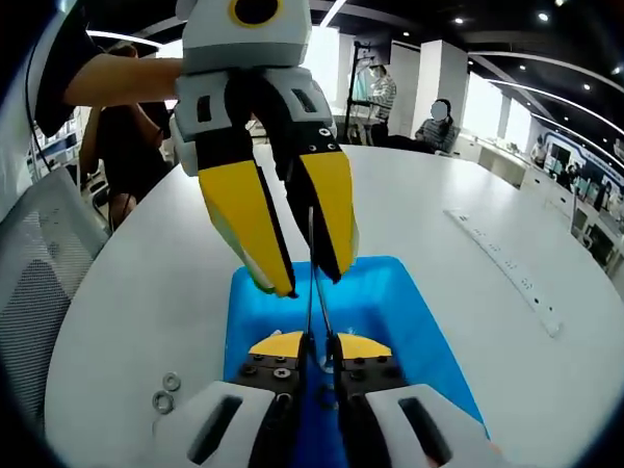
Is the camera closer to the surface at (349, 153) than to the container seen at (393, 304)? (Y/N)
N.
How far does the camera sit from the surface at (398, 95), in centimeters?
The surface at (398, 95) sits about 325.6 cm away.
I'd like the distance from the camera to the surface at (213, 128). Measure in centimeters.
Depth: 7.7 cm.
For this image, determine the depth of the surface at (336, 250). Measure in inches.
I'd say 3.2 in.
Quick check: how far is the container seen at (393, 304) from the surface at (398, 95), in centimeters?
Roughly 434.0 cm in a straight line.
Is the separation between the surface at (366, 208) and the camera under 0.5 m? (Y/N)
Y.
